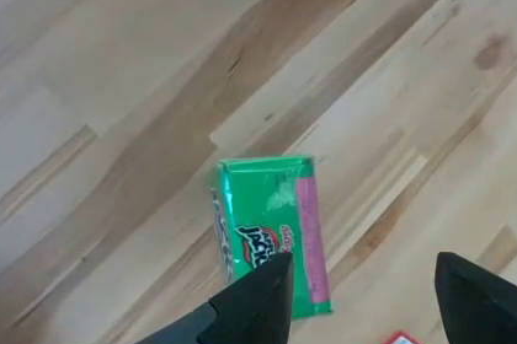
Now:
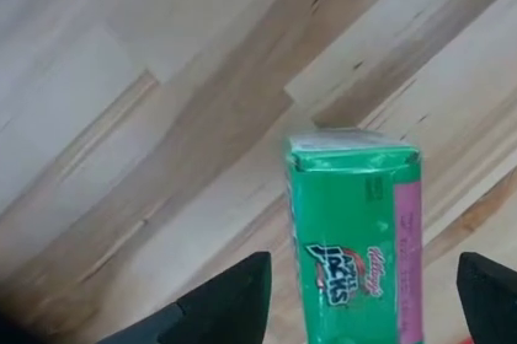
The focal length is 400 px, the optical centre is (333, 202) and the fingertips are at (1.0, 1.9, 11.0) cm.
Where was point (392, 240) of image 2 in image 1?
[297, 219]
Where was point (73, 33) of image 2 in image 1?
[15, 95]
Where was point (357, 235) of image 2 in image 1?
[271, 217]
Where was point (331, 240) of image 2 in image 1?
[253, 221]
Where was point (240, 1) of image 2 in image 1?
[169, 69]
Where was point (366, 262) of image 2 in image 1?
[280, 236]
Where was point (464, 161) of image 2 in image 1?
[361, 189]
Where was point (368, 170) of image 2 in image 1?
[276, 169]
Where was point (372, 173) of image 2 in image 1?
[279, 171]
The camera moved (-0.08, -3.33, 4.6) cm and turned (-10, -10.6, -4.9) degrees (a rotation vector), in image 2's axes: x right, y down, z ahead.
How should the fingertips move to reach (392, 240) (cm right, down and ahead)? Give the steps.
Same point in image 1: (297, 219)
Lens distortion: small
Without the rotation = (297, 219) rotated by (10, 10.6, 4.9) degrees = (373, 149)
Shift in y = 149 - 240 = -91 px
Pixels from centre = 149 - 202 = -53 px
Depth = (focal length * move down - pixels from centre * move ahead) / shift = (400 * (-3.33) - (-53) * 4.6) / (-91) = (-1332 - (-243.8)) / (-91) = -1088.2 / (-91) = 12.0 cm
Right of the camera = (x - centre x) * depth / focal length = (392 - 333) * 12.0 / 400 = 1.8 cm
Down from the camera = (y - centre y) * depth / focal length = (240 - 202) * 12.0 / 400 = 1.1 cm
Offset = (right, down, depth) - fingertips = (1.8, 1.1, 12.0) - (1.0, 1.9, 11.0) = (0.8, -0.8, 1.0) cm
Is that point where the fingertips would close? maybe
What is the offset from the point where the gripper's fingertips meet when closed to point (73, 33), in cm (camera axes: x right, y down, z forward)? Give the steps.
Same point in image 1: (15, 95)
Lens distortion: small
Without the rotation = (15, 95) rotated by (10, 10.6, 4.9) degrees = (118, 11)
Shift in x = 118 - 73 = 45 px
Pixels from centre = 118 - 333 = -215 px
Depth = (focal length * move right - pixels from centre * move ahead) / shift = (400 * (-0.08) - (-215) * 4.6) / 45 = (-32 - (-989)) / 45 = 957 / 45 = 21.3 cm
Right of the camera ≈ -14.1 cm
Down from the camera ≈ -9.1 cm
Offset = (right, down, depth) - fingertips = (-14.1, -9.1, 21.3) - (1.0, 1.9, 11.0) = (-15.1, -11.0, 10.3) cm
Is that point where the fingertips would close? no
